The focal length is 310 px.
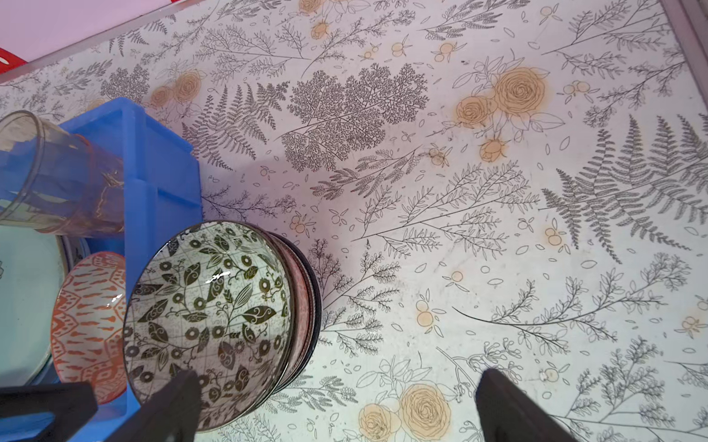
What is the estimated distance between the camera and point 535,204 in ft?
0.848

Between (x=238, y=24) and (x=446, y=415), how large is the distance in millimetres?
444

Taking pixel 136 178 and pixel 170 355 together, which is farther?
pixel 136 178

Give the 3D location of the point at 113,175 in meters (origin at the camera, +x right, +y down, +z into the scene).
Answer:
(-0.212, -0.038, 0.258)

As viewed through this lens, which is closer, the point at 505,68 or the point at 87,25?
the point at 505,68

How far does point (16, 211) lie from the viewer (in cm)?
20.4

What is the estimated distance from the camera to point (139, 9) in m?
0.426

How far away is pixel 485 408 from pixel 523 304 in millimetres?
180

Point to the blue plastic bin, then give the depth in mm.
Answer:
(163, 163), 275 mm

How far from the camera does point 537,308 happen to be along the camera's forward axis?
0.245 m

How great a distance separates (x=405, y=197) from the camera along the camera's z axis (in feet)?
0.927

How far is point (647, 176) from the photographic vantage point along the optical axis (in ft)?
0.805

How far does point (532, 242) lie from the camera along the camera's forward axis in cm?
25.4

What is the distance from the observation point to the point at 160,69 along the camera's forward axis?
0.382 metres

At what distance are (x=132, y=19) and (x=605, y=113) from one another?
0.603 m

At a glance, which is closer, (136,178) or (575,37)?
(136,178)

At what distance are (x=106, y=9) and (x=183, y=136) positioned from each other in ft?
0.840

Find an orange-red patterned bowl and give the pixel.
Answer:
(93,318)

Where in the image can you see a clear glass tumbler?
(46, 176)

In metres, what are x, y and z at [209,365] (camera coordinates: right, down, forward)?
(-0.104, 0.097, 0.215)

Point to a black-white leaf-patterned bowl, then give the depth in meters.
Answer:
[210,318], 0.230 meters
